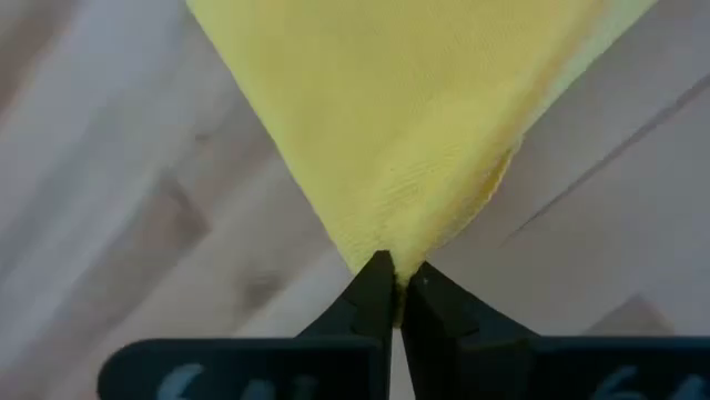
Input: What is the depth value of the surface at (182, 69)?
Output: 0.164 m
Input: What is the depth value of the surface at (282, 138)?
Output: 0.153 m
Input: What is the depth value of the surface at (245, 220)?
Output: 0.161 m
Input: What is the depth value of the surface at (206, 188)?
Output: 0.165 m
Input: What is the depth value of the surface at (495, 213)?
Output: 0.135 m
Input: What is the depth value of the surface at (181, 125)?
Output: 0.166 m
